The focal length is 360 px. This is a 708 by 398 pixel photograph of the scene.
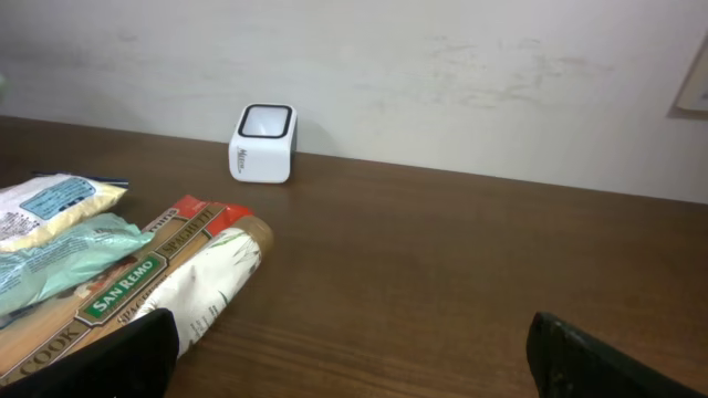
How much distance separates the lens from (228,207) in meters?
0.402

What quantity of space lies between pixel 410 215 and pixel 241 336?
0.271 m

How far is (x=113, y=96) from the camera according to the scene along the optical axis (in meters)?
0.684

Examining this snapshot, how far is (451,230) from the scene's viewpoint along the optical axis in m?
0.458

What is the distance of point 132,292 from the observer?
28.8cm

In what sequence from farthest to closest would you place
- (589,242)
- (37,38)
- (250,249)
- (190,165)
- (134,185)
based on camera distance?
(37,38), (190,165), (134,185), (589,242), (250,249)

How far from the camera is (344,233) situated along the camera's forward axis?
1.438 ft

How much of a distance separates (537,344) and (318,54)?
1.844 feet

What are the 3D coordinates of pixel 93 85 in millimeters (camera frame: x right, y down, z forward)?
(-493, -215, 681)

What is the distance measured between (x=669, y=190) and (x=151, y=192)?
2.597 feet

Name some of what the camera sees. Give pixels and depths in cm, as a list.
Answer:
- tube (205, 281): 29.5 cm
- scanner (263, 142): 52.2 cm

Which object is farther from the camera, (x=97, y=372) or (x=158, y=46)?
(x=158, y=46)

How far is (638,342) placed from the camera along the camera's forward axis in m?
0.317

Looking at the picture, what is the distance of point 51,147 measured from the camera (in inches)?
24.53

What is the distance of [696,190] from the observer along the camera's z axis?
1.831ft

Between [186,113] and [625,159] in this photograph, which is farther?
[186,113]

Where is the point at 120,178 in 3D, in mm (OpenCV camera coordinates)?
(-347, -29, 535)

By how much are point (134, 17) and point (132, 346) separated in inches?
27.78
